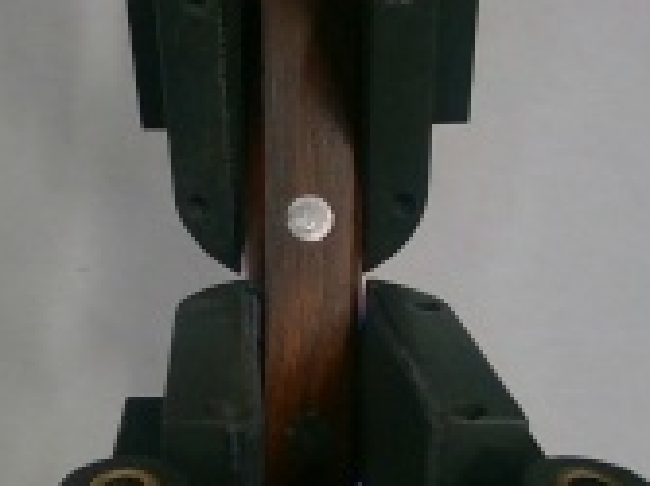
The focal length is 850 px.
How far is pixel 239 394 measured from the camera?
75 millimetres

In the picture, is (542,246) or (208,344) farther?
(542,246)

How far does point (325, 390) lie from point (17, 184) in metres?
0.094

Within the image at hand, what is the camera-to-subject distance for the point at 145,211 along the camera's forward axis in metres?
0.162

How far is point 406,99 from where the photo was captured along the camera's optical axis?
3.46 inches

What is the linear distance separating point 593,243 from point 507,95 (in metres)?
0.035

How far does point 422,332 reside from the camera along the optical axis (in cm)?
8.7

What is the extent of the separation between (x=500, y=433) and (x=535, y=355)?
0.297 ft

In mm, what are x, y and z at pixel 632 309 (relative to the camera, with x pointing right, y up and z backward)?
(57, -13, -166)

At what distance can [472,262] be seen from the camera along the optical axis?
0.165m

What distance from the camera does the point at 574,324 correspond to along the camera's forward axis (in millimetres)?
163

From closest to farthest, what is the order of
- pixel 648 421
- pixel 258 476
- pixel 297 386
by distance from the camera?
pixel 258 476 < pixel 297 386 < pixel 648 421

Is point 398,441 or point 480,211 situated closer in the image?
point 398,441

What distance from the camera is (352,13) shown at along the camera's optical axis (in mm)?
91

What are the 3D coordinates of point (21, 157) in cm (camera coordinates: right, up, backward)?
(-6.0, 1.7, -16.3)

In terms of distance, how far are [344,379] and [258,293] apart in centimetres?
1.3

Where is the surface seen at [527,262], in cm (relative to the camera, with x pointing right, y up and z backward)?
(3.8, -0.4, -16.7)

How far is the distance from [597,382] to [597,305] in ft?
0.049

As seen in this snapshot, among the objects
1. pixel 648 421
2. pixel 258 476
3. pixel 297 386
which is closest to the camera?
pixel 258 476

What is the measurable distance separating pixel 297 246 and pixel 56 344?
2.96 inches

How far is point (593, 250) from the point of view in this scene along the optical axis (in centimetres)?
16.9

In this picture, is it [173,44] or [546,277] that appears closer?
[173,44]

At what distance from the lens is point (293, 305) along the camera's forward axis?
0.306 feet
